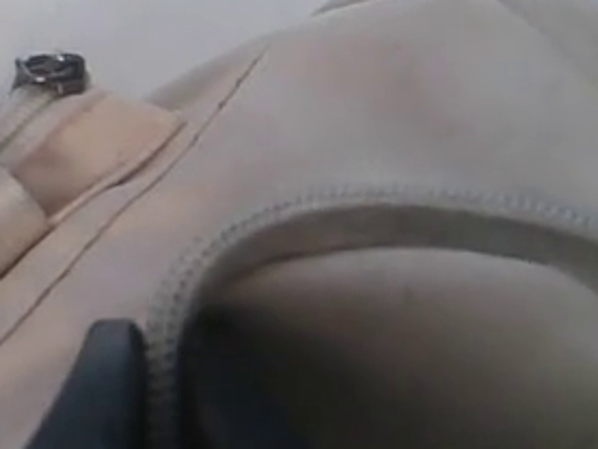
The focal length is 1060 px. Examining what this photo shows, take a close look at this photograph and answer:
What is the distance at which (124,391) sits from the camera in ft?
0.322

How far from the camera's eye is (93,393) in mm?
97

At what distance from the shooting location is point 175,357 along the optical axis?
10.7cm

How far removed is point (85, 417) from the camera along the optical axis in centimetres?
9.4

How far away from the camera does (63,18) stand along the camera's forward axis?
41.3 centimetres

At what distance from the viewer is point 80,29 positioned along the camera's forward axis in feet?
1.351

